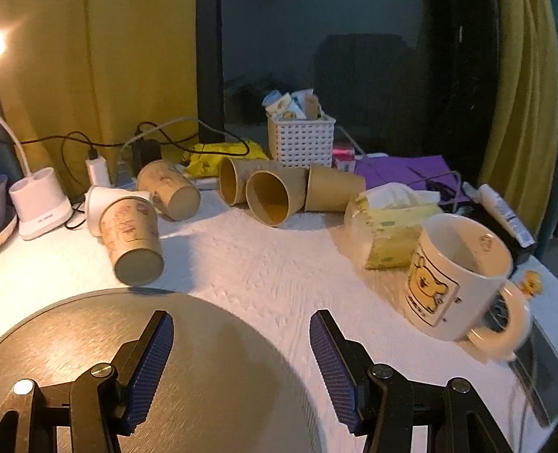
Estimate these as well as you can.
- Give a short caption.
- Gripper facing a cluttered table of cups
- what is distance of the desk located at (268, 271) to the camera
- 30.0 centimeters
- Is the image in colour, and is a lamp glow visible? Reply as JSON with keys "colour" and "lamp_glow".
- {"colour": true, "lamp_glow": true}
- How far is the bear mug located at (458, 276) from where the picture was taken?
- 19.1 centimeters
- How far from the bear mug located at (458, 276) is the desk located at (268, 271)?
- 18.9 centimeters
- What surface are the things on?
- They are on a white tabletop.
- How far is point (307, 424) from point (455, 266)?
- 15.9 centimeters
